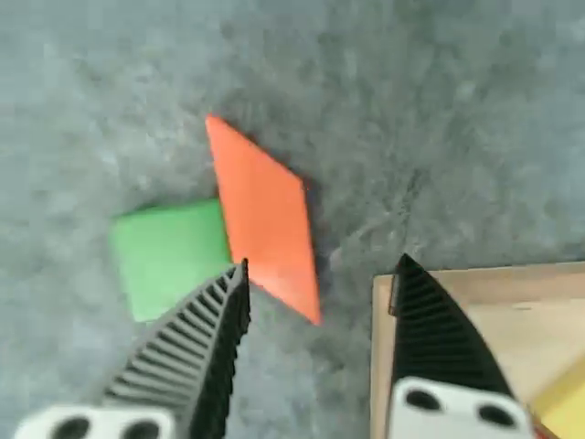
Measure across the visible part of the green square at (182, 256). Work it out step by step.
Actual size ≈ 3.6 cm
Edge pixels: (119, 272), (226, 246)
Size in pixels = √((226 - 119)² + (272 - 246)²) = 110 px
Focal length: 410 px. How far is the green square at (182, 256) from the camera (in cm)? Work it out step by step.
Distance = focal length · actual size / size in pixels = 410 · 3.6 / 110 = 13.4 cm
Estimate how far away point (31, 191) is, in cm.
13.3
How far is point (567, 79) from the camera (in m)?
0.133
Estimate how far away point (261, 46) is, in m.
0.127
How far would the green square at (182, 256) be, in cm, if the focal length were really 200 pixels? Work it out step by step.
Distance = focal length · actual size / size in pixels = 200 · 3.6 / 110 = 6.5 cm
